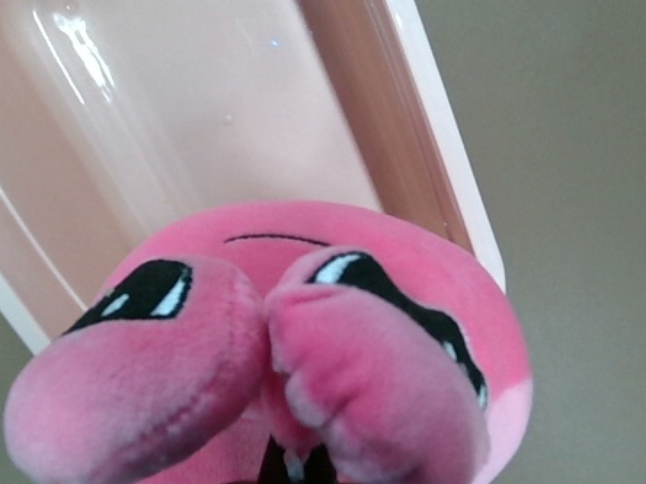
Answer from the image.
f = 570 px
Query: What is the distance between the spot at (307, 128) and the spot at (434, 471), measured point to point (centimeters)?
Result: Estimated: 31.6 cm.
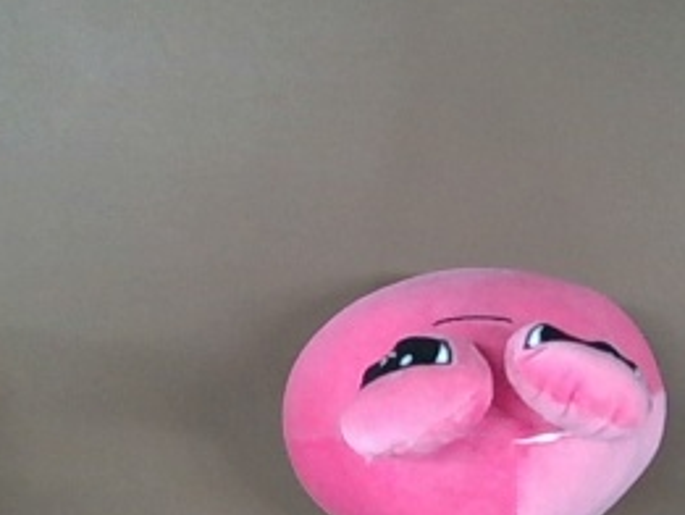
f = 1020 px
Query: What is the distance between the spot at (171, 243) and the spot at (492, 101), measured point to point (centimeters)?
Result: Estimated: 19.1 cm.
